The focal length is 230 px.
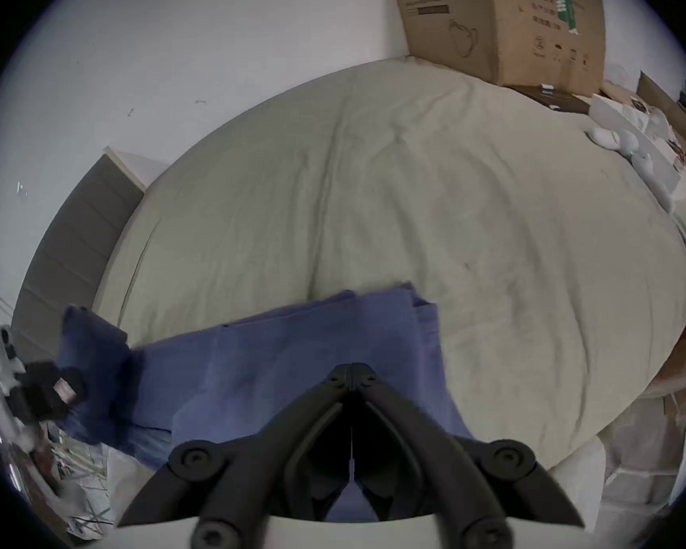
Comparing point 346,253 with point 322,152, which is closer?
point 346,253

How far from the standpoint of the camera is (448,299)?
15.5cm

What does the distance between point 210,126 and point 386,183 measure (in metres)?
1.045

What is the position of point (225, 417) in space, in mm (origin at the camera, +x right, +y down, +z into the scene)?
(-102, 123, 152)

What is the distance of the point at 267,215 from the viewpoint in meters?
0.273

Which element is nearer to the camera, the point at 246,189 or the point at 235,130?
the point at 246,189

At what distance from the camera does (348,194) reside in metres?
0.242

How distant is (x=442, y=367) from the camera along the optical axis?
134 mm

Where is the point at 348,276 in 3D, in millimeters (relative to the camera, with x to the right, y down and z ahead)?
(5, 2, 191)

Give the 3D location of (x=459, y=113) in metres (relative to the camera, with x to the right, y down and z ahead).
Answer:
(0.191, -0.267, 0.277)

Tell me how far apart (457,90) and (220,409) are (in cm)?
63.9

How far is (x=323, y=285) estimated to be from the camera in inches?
7.68

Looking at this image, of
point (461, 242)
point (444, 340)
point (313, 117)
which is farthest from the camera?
point (313, 117)

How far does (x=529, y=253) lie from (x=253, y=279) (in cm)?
26.7

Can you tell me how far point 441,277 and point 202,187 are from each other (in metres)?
0.516

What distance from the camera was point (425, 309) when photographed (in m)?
0.155

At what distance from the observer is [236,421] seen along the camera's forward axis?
145 mm

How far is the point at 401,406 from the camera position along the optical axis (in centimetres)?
6.8

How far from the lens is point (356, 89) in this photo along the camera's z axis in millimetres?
450

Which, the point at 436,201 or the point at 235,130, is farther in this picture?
the point at 235,130

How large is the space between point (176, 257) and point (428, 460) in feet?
1.381

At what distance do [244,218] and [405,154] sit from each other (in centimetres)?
23.1

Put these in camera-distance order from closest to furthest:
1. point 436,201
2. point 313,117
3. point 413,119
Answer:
point 436,201, point 413,119, point 313,117
